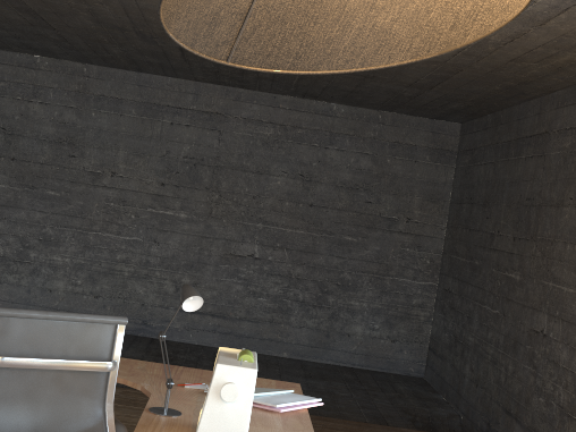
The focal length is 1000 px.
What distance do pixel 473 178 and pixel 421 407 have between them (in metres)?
2.17

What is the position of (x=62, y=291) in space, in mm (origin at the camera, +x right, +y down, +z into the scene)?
(-2229, 747, 9993)

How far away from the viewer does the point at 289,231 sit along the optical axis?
33.1 feet

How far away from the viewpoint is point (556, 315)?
6361mm

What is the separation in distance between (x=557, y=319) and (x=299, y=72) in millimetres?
5384

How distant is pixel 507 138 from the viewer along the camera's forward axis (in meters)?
8.20

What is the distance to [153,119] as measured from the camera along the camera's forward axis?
1000cm

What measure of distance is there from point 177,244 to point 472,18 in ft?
29.4

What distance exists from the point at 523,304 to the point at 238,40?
20.2 feet

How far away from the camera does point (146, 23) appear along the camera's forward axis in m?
6.80

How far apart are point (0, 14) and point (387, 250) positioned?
178 inches

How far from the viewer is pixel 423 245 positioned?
1014 cm

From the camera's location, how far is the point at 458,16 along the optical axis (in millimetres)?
1205

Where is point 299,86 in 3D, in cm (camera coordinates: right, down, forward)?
(11, -118, 910)

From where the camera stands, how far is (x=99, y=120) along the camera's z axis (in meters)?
9.97

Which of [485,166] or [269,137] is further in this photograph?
[269,137]

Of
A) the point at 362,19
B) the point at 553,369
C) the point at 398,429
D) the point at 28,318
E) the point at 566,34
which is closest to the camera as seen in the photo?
the point at 362,19

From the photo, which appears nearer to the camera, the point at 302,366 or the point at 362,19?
the point at 362,19

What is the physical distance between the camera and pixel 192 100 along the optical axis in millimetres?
10012

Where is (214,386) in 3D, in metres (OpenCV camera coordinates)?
(-0.19, 0.45, 2.66)

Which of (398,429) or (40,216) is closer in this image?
(398,429)

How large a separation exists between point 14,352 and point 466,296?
630 cm

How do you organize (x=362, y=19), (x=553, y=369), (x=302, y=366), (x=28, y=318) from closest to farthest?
(x=362, y=19) → (x=28, y=318) → (x=553, y=369) → (x=302, y=366)
